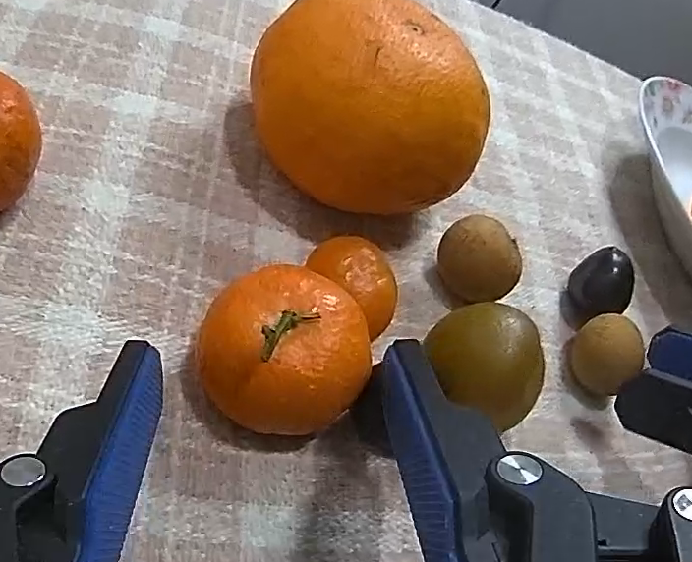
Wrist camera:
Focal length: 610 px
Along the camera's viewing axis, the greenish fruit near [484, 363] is 6 in out.
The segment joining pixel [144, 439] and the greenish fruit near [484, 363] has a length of 3 in.
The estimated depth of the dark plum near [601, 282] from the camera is 8 in.
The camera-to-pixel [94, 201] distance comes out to 6 in.
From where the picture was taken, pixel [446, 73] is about 6 in away.
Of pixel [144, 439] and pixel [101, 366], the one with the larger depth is pixel [101, 366].
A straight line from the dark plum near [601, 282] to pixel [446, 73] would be 4 in long.
